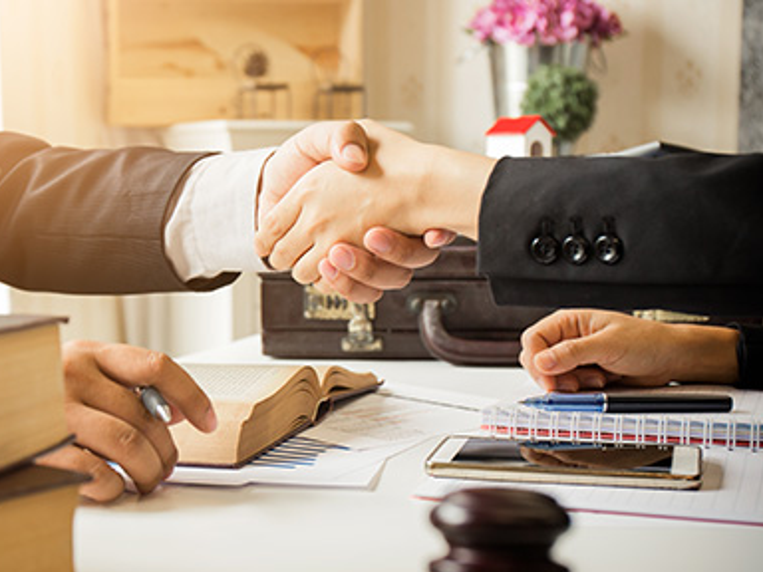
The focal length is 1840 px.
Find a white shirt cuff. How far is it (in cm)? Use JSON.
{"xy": [217, 217], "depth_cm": 125.1}
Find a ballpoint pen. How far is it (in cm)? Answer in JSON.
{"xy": [630, 402], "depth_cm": 111.6}
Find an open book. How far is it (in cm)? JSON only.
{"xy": [263, 408], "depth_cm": 103.0}
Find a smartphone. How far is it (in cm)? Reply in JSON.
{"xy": [567, 461], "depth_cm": 95.7}
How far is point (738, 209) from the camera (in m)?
1.021
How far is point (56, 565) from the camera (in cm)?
78.2
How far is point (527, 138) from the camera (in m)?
1.620
